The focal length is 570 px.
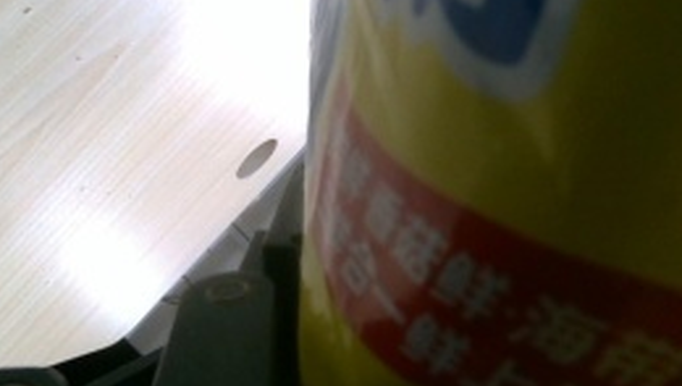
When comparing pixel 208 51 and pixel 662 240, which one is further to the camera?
pixel 208 51

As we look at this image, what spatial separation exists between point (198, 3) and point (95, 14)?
57mm

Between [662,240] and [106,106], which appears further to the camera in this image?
[106,106]

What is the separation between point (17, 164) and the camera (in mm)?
301

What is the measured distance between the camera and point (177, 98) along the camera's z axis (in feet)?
1.097

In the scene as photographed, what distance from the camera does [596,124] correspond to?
4.9cm

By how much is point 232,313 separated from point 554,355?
0.044 m

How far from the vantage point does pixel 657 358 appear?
54mm

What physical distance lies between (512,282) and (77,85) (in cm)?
27.6

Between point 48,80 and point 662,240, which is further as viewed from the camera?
point 48,80

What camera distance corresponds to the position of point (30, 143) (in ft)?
0.967

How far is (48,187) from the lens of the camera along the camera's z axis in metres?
0.329

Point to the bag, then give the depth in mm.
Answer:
[609, 171], 50 mm

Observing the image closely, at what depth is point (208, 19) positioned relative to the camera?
1.000 feet

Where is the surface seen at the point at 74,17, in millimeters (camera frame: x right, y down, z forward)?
(-113, -75, 245)

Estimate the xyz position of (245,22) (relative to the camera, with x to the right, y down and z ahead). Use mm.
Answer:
(-53, -96, 320)

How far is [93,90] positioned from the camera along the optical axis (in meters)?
0.293
